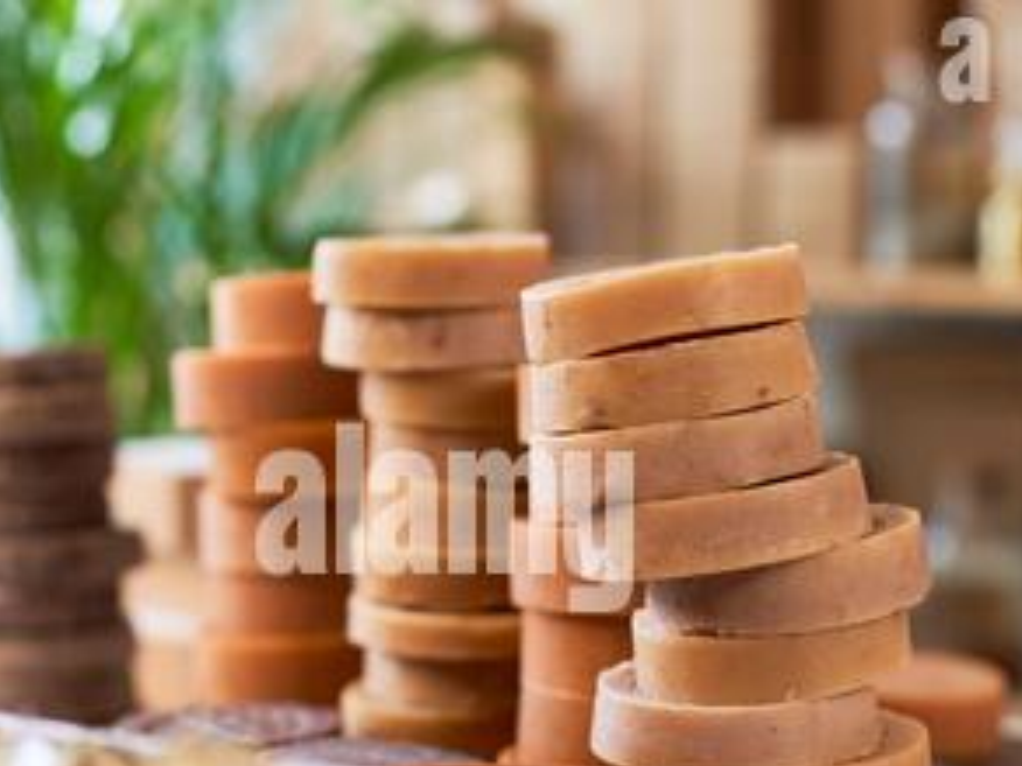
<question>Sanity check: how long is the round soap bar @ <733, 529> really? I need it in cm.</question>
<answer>approx. 7.8 cm</answer>
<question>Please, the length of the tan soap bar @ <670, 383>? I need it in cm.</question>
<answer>approx. 7.7 cm</answer>
